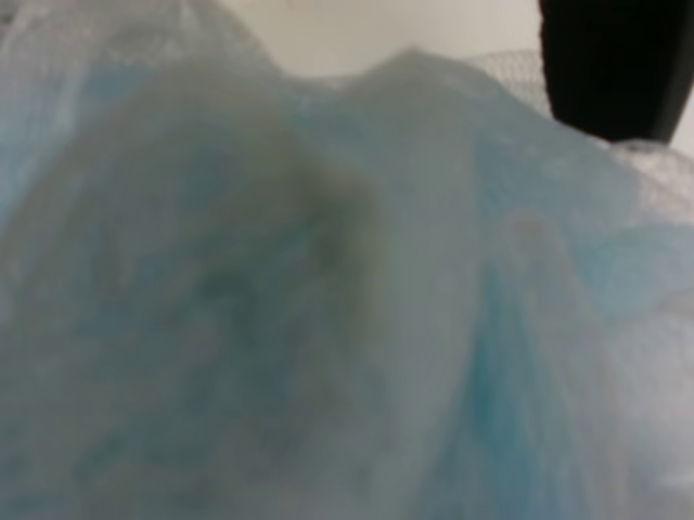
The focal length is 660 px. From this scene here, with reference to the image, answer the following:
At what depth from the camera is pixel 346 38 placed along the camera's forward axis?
42.6cm

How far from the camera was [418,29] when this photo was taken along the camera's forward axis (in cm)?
43.3

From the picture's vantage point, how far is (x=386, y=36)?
0.429m

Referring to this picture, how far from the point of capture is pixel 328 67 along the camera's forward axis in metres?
0.418

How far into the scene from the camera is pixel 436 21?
0.438 m
